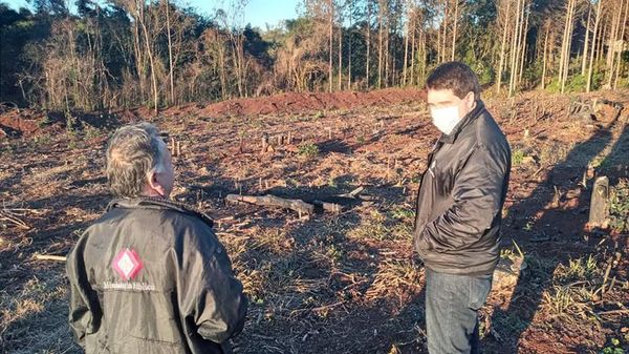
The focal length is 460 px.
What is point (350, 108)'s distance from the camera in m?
20.9

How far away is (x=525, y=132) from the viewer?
1079 centimetres

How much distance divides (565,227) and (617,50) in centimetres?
1785

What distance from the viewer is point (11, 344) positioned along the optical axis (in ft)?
11.8

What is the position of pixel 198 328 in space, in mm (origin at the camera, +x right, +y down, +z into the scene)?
(-424, 552, 1700)

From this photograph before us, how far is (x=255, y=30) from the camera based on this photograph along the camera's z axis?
31094 mm

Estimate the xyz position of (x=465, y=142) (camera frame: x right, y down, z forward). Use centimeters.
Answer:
(70, -16, 216)

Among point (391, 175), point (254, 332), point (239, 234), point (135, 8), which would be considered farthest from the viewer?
point (135, 8)

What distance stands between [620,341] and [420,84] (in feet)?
78.8

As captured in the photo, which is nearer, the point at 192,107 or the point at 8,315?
the point at 8,315

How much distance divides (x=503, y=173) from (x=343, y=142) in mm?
9481

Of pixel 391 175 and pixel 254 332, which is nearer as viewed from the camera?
pixel 254 332

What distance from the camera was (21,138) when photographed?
14227 millimetres

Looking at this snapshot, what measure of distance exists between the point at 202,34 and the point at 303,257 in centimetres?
2160

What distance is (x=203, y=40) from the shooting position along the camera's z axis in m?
24.5

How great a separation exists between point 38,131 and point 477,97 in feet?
52.4

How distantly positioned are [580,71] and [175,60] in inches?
783

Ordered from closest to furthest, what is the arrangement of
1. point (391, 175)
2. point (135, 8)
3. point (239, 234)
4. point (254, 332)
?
point (254, 332)
point (239, 234)
point (391, 175)
point (135, 8)

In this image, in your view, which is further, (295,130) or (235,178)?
(295,130)

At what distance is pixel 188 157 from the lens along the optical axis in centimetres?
1038

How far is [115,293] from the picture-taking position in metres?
1.67

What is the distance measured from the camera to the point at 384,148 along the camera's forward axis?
35.0ft

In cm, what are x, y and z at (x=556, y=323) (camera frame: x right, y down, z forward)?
(188, 114, 363)
